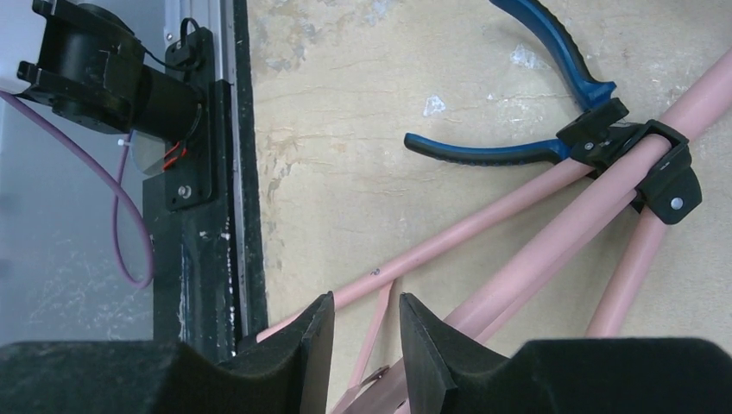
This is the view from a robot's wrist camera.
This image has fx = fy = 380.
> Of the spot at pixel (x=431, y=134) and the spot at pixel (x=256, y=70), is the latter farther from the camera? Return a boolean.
true
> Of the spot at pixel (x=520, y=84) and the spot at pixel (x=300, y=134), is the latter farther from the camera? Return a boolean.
true
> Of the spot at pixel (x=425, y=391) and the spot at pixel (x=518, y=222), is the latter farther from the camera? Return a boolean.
true
